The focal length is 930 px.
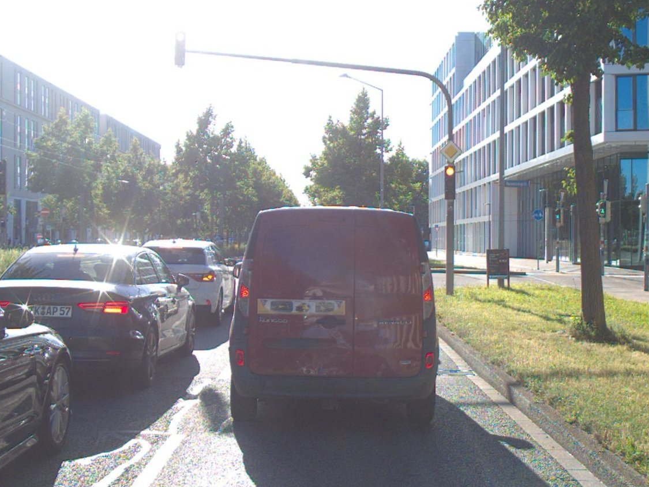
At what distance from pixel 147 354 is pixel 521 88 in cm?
6411

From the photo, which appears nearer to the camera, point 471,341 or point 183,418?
point 183,418

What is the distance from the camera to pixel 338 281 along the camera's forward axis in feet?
24.3

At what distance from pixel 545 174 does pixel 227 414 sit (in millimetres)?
67727

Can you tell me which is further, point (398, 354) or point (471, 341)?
point (471, 341)

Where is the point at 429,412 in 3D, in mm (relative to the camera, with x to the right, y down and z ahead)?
(880, 1354, 7792)

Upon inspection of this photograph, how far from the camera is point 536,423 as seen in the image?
26.4 ft

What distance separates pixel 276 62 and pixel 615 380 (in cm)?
1620

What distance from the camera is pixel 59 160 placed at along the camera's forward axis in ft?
225

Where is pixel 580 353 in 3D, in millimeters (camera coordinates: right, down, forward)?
(3178, 1301, 11484)

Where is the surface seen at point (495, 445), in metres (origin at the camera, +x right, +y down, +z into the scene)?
(1.31, 1.48, 7.12)

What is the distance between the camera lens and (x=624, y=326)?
16079 mm

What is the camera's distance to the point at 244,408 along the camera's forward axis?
7.79 meters

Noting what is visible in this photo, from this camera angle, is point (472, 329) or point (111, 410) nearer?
point (111, 410)

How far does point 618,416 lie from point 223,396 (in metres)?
3.76

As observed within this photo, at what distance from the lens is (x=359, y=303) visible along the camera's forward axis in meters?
7.44

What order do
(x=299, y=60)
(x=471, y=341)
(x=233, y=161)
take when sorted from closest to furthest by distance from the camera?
(x=471, y=341), (x=299, y=60), (x=233, y=161)

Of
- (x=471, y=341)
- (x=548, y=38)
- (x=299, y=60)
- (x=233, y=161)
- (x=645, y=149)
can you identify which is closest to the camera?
(x=471, y=341)

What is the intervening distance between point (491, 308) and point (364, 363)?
37.6 feet

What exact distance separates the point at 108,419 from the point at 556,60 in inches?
341

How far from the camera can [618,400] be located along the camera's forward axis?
818 centimetres

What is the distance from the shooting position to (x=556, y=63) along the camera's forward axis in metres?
13.6

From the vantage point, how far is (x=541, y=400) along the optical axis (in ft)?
27.9
